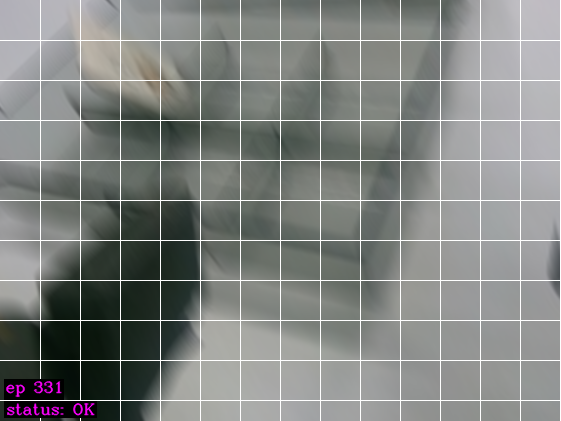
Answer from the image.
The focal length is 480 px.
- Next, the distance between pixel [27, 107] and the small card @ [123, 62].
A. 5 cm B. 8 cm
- A
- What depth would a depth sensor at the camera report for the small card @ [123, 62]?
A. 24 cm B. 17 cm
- A
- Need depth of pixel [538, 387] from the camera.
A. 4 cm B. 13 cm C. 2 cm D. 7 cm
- B
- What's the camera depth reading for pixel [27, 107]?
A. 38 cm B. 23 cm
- B
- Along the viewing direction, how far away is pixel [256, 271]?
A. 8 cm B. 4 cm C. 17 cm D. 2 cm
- C
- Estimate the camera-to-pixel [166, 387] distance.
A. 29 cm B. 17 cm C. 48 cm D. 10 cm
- B
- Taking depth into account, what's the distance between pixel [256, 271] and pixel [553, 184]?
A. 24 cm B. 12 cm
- B
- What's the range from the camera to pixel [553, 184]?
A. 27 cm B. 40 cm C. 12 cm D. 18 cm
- D
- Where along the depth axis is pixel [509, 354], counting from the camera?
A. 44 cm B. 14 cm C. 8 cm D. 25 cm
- B
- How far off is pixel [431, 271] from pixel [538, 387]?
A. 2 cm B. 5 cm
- B
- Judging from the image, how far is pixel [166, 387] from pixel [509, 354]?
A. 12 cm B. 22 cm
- A
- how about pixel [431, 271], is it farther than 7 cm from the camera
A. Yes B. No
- A
